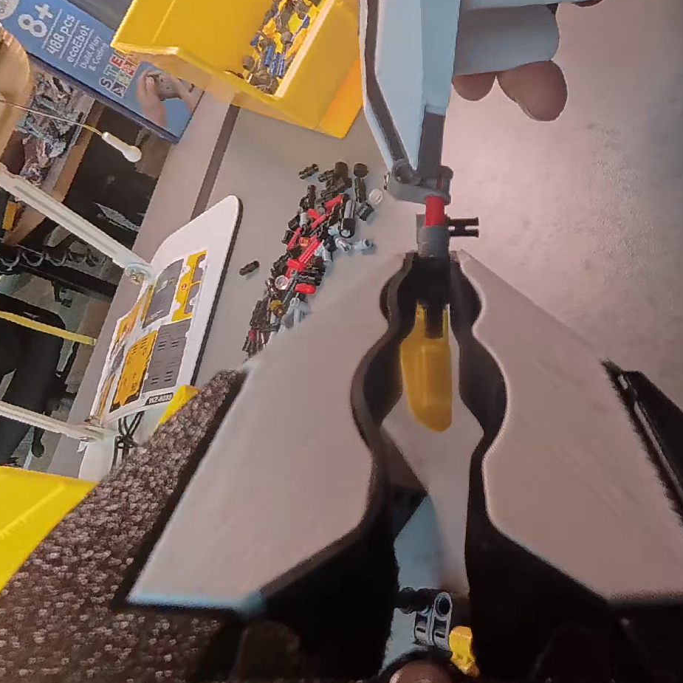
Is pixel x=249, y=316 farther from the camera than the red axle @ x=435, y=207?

Yes

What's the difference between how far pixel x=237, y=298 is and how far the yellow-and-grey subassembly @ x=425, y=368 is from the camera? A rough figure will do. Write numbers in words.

Twenty-six centimetres

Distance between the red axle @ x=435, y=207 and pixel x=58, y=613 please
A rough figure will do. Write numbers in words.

Ten centimetres

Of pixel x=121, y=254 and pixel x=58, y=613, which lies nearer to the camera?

Pixel x=58, y=613

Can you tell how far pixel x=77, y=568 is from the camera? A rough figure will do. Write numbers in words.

Seven centimetres

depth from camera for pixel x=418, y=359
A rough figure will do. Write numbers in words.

Fifteen centimetres

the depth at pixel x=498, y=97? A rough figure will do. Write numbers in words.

Twenty-six centimetres

